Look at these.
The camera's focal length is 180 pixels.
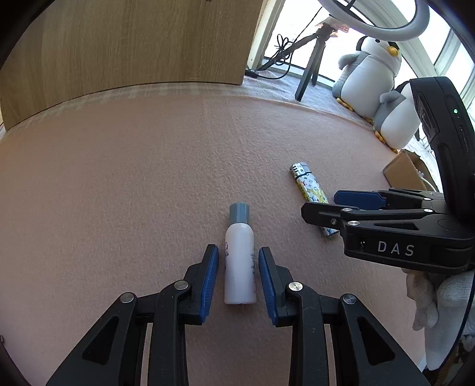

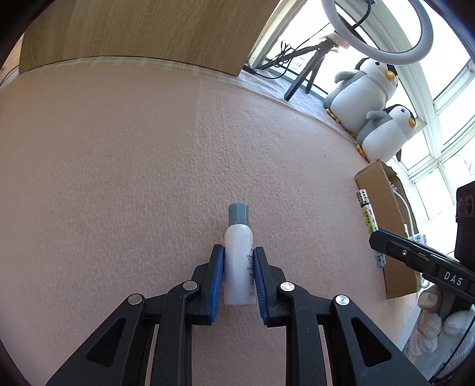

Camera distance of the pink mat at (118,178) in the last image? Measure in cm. 12.3 centimeters.
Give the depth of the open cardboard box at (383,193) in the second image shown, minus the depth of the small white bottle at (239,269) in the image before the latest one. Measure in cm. 13.8 centimeters.
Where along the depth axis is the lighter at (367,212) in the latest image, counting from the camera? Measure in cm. 15.0 centimeters.
